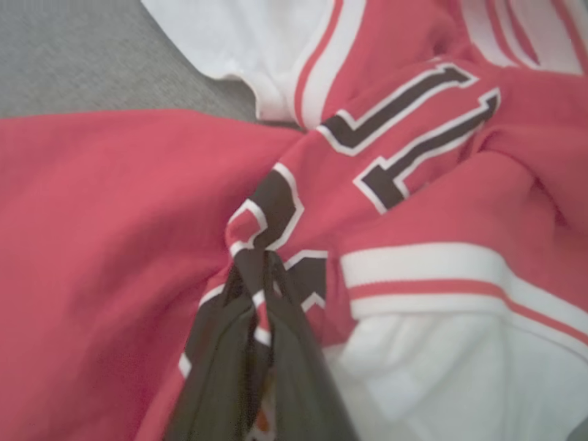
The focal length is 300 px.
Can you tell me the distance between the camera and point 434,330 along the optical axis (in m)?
0.087

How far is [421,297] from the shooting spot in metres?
0.089

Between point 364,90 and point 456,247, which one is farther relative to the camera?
point 364,90

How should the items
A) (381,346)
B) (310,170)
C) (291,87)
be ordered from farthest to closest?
1. (291,87)
2. (310,170)
3. (381,346)

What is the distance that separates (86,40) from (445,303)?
0.639 feet

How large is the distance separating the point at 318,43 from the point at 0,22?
171 mm

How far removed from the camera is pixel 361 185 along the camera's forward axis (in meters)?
0.115

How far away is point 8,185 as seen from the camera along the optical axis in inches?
4.19

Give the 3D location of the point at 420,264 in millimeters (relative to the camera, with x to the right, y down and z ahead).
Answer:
(37, 13, 92)

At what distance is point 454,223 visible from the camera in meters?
0.097

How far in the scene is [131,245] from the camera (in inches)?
3.86

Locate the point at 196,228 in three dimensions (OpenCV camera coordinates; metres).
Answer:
(-0.036, 0.003, 0.106)

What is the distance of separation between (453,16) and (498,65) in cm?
3.1

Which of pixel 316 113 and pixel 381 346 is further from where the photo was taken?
pixel 316 113

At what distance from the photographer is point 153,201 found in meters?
0.104

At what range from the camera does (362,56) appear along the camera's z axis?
13.3 cm

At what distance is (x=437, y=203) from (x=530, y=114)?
0.080 m

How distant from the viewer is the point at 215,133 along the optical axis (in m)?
0.123

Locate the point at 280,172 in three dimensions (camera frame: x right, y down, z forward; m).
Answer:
(-0.005, -0.017, 0.106)

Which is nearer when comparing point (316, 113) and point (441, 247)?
point (441, 247)

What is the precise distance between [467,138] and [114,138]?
145 mm

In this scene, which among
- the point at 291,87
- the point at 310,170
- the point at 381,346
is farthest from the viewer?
the point at 291,87

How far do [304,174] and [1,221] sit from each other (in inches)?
4.75
